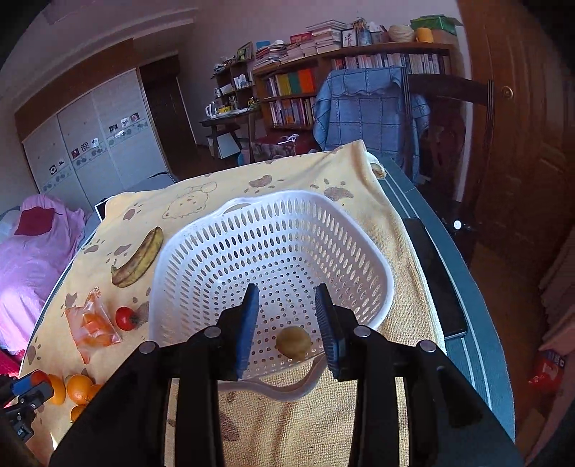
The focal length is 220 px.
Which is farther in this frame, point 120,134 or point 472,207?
point 120,134

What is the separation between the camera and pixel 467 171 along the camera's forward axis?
2.654 feet

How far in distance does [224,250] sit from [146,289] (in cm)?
13.9

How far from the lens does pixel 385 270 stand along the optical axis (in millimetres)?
125

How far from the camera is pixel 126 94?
7.315 ft

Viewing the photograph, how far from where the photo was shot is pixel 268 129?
1.873 m

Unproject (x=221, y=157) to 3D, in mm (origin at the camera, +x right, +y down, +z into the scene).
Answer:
(-911, -1114, 2957)

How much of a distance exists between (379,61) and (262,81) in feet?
3.771

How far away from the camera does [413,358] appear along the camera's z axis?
6.1 cm

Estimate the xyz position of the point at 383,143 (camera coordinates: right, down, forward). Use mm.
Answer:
(463, -432, 904)

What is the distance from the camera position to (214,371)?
0.060m

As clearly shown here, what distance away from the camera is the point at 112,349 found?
18.2 cm

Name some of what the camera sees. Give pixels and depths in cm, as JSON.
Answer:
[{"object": "dark phone", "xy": [435, 280], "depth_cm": 18.1}, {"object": "white basket", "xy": [346, 239], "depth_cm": 17.7}]

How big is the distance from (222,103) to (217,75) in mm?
415

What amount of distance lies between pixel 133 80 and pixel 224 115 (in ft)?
6.963

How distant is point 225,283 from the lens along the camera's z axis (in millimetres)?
231

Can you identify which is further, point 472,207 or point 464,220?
point 472,207
